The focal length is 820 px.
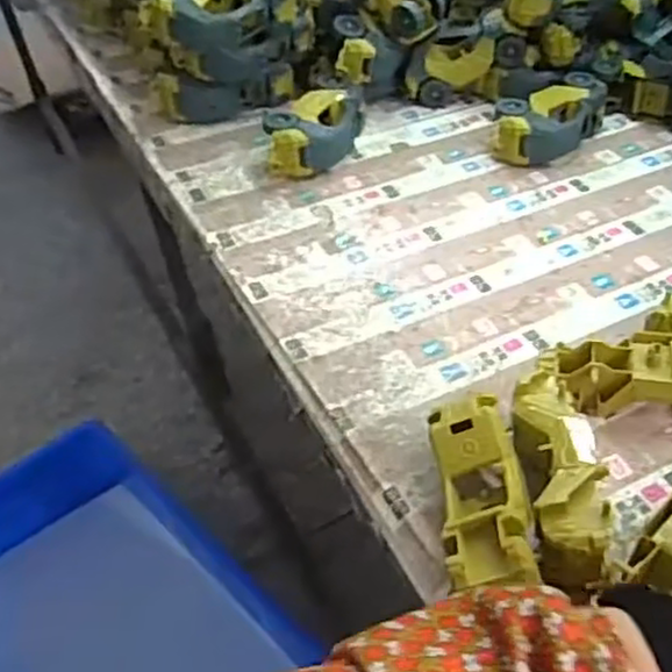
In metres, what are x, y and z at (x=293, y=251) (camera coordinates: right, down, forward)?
(-0.039, -0.085, 0.848)

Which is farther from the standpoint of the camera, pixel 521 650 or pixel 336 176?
pixel 336 176

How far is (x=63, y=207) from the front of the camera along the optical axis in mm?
2353

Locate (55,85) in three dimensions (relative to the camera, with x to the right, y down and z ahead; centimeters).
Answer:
(-75.9, -69.2, 243.4)

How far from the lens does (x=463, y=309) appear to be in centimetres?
75.2

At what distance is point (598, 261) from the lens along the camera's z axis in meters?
0.79

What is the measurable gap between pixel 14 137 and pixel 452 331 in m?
2.10

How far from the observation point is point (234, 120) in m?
1.07

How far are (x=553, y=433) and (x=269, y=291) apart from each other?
34.1cm

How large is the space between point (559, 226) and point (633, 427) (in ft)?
0.95

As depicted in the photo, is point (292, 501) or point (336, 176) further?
point (292, 501)

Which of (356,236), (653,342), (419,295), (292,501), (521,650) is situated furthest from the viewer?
(292,501)

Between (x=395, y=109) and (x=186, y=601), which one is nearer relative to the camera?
(x=395, y=109)

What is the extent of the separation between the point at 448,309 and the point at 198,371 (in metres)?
0.92

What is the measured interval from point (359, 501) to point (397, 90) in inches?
24.31

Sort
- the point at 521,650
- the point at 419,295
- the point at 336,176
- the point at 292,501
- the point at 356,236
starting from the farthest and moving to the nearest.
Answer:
the point at 292,501 → the point at 336,176 → the point at 356,236 → the point at 419,295 → the point at 521,650

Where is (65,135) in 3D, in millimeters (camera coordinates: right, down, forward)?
(-731, -554, 2427)

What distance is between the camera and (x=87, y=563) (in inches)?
58.74

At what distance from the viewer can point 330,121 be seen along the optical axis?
99.0 centimetres

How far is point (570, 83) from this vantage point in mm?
952

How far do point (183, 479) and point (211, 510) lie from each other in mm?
93

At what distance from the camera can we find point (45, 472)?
147.3 cm

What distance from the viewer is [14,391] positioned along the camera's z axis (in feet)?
5.69
